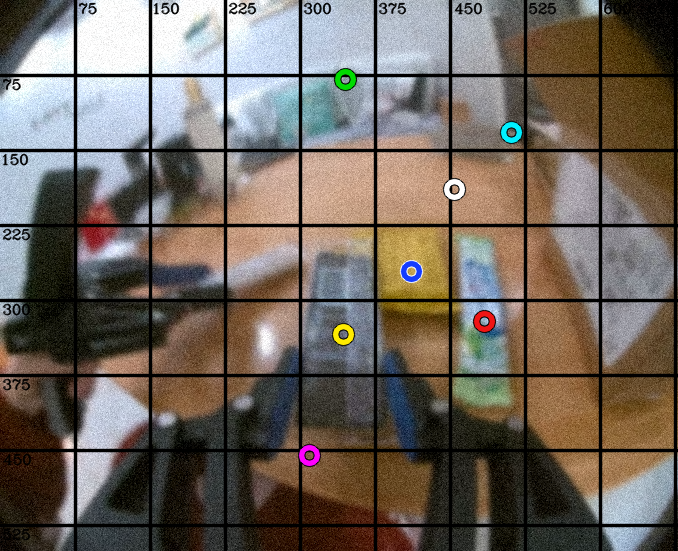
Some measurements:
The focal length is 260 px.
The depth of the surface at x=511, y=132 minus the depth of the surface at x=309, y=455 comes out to 25.3 cm.
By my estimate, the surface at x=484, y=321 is 13.2 cm from the camera.
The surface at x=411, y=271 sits 17.6 cm from the camera.
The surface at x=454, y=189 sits 29.4 cm from the camera.
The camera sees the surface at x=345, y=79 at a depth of 127.8 cm.
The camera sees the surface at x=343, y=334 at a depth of 13.5 cm.
